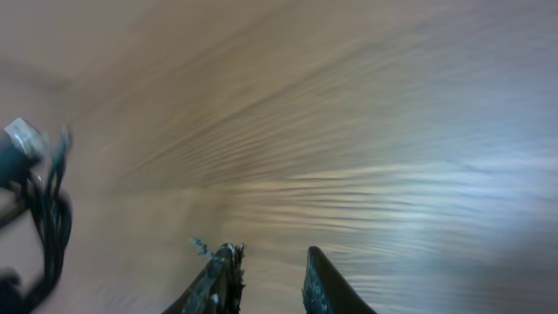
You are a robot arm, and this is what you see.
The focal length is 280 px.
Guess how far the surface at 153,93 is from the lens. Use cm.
Around 53.3 cm
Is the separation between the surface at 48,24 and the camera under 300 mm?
No
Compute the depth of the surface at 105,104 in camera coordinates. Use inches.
Around 26.9 in
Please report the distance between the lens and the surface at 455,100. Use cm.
Around 21.5 cm
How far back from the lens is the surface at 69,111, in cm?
Around 87.9 cm
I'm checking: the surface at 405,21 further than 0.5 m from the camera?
No
